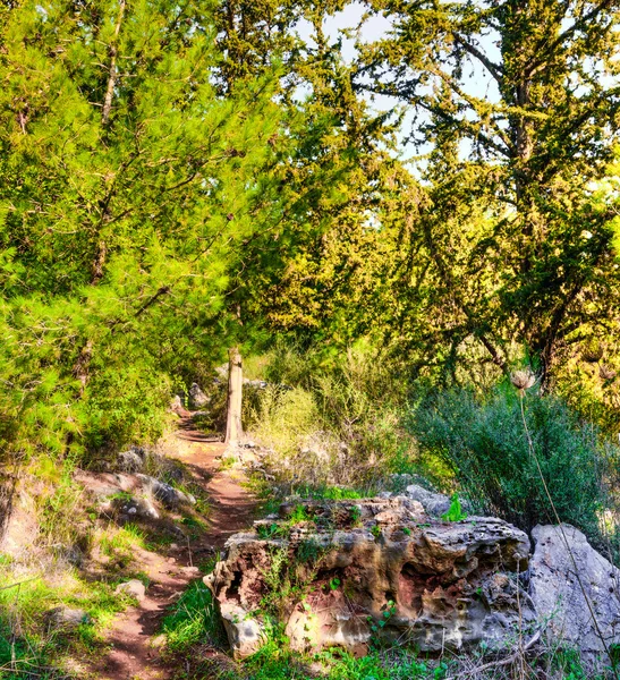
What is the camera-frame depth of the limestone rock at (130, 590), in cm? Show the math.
Edge pixels: (116, 585), (145, 595)
Real size across the view ≈ 26.8 cm
Size in pixels = √((145 − 116)² + (595 − 585)²) = 31 px
Focal length ≈ 540 px
Depth = focal length × real size / size in pixels = 540 × 26.8 / 31 = 466.8 cm
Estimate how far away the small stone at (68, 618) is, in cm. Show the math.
Edge pixels: (46, 618), (89, 615)
Real size across the view ≈ 32.4 cm
Size in pixels = √((89 − 46)² + (618 − 615)²) = 43 px
Depth = focal length × real size / size in pixels = 540 × 32.4 / 43 = 406.9 cm
